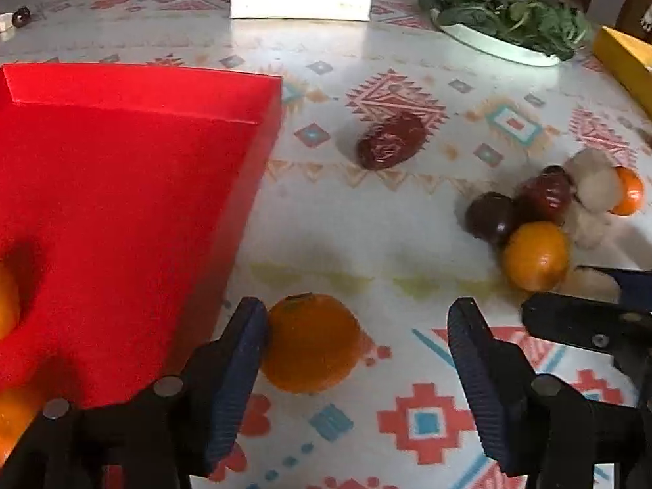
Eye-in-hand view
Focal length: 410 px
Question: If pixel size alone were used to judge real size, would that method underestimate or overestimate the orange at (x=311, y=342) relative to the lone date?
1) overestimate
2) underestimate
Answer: 1

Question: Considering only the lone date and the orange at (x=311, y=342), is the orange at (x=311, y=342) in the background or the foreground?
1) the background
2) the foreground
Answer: 2

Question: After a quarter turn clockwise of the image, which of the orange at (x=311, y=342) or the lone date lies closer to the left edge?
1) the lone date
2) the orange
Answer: 2

